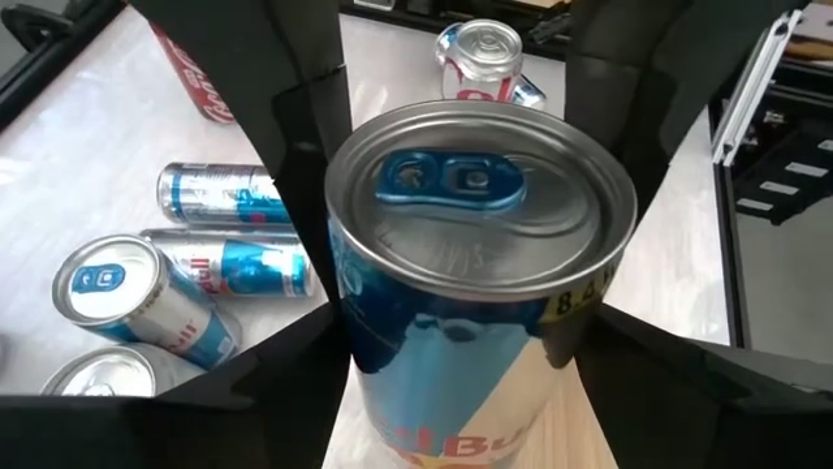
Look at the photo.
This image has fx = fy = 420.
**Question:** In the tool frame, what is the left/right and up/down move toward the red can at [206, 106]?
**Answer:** Translate 22.4 cm left and 3.7 cm up.

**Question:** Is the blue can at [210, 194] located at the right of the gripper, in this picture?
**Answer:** No.

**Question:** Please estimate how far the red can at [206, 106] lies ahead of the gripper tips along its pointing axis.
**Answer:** 33.8 cm forward.

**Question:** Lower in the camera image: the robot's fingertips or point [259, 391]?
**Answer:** In the camera image, point [259, 391] appears lower than the robot's fingertips.

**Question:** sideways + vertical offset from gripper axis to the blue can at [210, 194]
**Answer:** Shift 18.4 cm left and 2.8 cm down.

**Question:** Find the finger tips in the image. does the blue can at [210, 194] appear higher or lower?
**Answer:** The blue can at [210, 194] is higher in the image.

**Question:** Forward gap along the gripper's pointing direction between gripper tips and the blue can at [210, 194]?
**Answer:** That'd be 23.9 cm.

